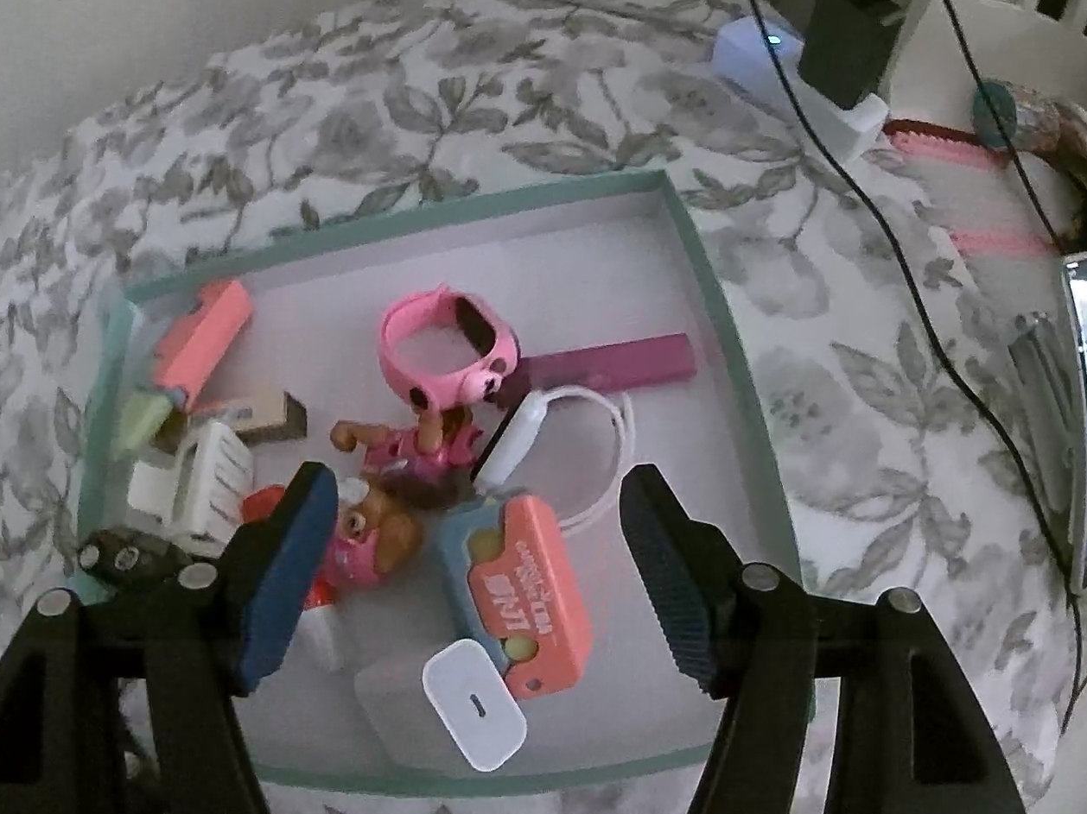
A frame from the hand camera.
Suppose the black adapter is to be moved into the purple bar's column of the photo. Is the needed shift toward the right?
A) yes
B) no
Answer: B) no
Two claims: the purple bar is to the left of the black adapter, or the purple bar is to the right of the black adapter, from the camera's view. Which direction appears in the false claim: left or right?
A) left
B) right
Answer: B) right
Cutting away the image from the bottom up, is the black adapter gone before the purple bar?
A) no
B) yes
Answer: A) no
